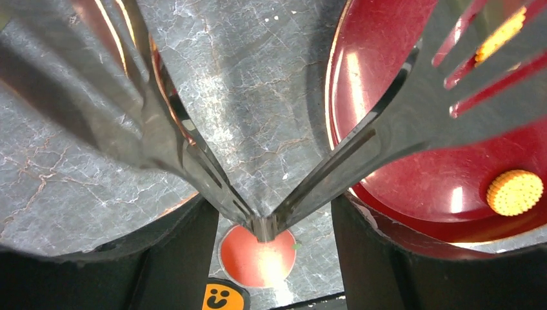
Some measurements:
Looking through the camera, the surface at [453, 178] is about 26.6 cm away.
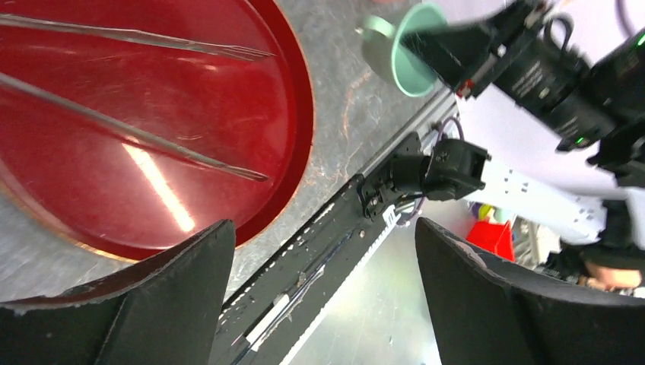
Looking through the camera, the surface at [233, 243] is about 14.6 cm away.
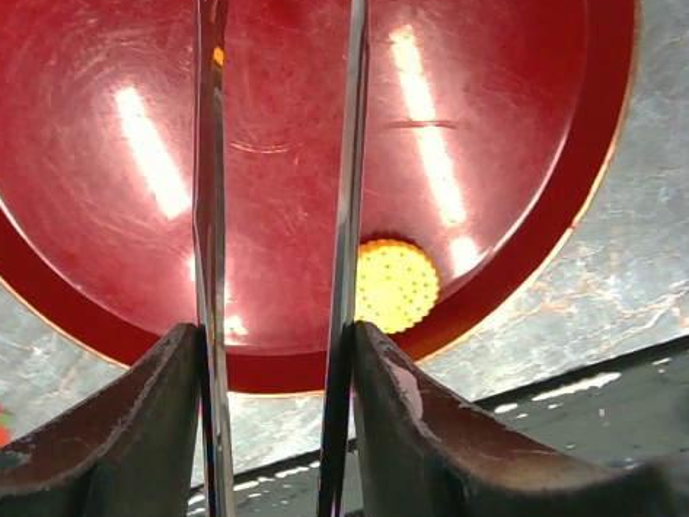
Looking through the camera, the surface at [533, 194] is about 30.6 cm away.
